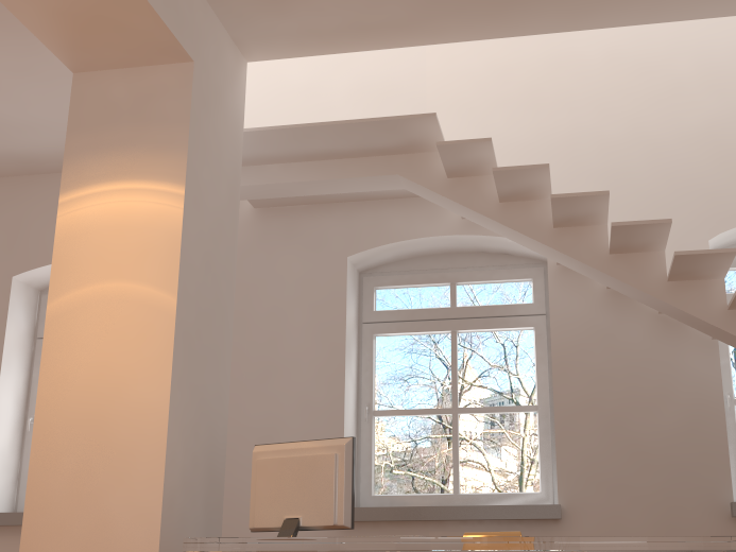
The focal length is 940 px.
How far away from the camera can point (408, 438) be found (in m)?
7.89

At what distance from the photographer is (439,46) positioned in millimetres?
6549

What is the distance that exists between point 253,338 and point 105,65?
2.16 metres

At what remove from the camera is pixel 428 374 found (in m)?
8.02

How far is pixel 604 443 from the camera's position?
217 inches

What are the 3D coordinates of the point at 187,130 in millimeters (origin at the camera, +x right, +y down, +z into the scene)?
(-848, -687, 4503)

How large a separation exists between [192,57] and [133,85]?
324 mm

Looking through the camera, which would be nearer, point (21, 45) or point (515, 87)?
point (21, 45)

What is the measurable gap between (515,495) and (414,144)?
226 centimetres

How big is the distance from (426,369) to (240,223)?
2.38 metres

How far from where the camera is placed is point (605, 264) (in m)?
5.14

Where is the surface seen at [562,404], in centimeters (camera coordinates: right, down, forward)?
(117, 78, 562)

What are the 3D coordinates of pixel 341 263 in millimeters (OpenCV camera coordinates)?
(-173, -80, 6216)

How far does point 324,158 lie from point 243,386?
157 cm

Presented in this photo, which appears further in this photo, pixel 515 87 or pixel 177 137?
pixel 515 87

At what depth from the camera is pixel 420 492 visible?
7.73m

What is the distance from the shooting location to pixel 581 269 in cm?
529

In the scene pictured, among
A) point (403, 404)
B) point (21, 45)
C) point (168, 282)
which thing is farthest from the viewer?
point (403, 404)

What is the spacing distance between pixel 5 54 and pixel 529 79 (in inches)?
128

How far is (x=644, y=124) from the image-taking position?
6048 mm

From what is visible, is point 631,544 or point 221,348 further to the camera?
point 221,348

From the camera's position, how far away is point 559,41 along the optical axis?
20.9ft

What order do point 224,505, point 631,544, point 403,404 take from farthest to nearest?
point 403,404 > point 224,505 > point 631,544
